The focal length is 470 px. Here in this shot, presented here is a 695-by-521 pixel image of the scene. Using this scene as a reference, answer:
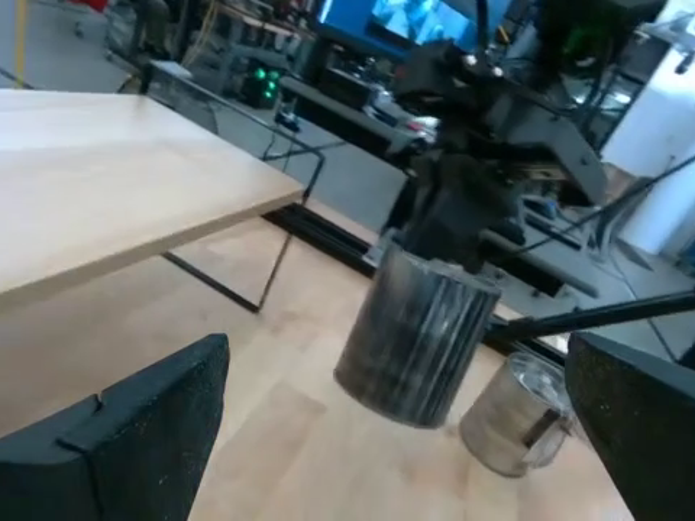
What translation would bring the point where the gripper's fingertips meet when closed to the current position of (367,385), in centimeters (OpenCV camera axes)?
(0.1, 5.3, 16.4)

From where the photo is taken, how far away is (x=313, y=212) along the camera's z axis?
761 mm

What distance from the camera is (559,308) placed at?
0.92 metres

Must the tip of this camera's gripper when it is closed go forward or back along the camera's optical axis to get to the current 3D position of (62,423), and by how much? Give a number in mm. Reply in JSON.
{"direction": "back", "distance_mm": 44}

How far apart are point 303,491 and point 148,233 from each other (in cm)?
21.1

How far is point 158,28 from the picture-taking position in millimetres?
4072

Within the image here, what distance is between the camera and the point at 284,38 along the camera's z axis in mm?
4677

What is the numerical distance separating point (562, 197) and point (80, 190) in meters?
0.28

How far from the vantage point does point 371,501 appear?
0.35 metres

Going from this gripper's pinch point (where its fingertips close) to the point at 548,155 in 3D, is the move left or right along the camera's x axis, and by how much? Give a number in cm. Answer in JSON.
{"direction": "right", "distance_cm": 9.8}

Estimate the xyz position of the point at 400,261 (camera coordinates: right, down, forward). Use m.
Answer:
(0.031, 0.000, 0.274)

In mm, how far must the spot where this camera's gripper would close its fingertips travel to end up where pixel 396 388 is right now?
169

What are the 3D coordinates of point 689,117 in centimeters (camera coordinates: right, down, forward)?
(306.9, -127.8, 416.6)

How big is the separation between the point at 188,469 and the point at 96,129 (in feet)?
1.10

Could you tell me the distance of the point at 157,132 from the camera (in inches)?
15.51

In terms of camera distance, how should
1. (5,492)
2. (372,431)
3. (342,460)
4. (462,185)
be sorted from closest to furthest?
(5,492) → (462,185) → (342,460) → (372,431)

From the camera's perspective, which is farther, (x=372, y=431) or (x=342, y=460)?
(x=372, y=431)

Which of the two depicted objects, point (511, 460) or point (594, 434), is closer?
point (594, 434)

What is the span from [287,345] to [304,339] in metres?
0.03

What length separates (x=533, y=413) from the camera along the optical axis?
40.6 centimetres

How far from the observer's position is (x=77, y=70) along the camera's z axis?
3.61m

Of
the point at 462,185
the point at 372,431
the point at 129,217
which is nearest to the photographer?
the point at 129,217

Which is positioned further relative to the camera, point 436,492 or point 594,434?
point 436,492

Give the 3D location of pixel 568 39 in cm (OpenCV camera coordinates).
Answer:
(13.3, -13.3, 28.1)

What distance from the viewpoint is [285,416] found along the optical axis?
388 mm

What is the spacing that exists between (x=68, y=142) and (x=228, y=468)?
0.25m

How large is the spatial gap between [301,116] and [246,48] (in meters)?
3.94
